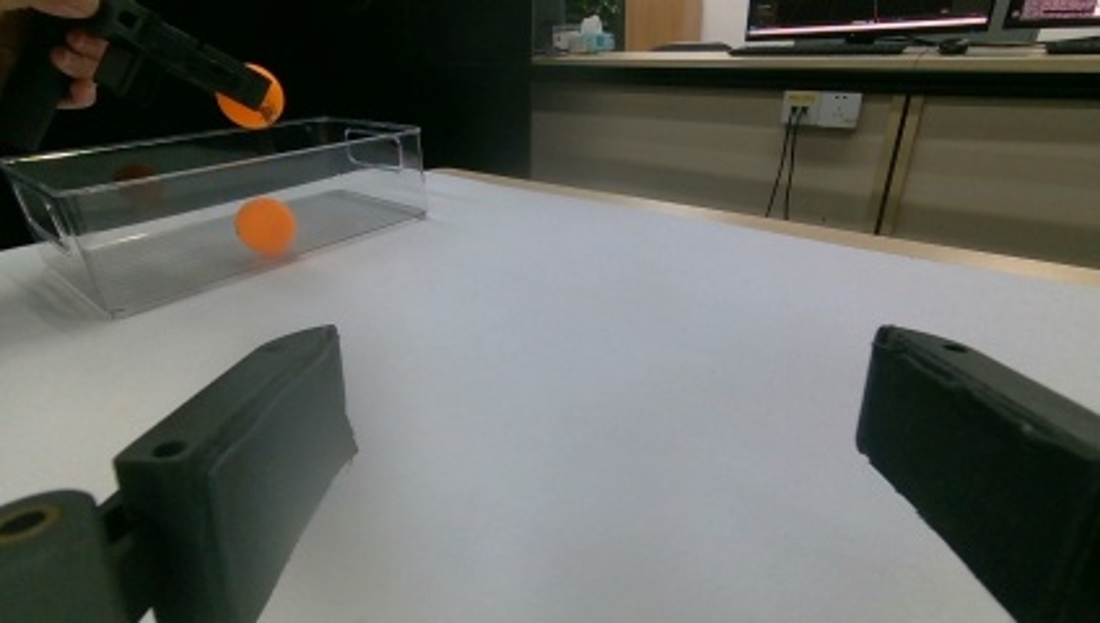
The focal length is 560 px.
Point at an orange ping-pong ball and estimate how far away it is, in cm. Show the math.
Position in the image: (265, 219)
Opposite edges: (265, 198), (265, 253)
Size in the image = 253 - 198 = 55 px
Actual size ≈ 3.8 cm
Depth = focal length × actual size / size in the image = 560 × 3.8 / 55 = 38.7 cm
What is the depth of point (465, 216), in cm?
49.6
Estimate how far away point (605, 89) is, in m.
1.659
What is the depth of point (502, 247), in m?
0.423
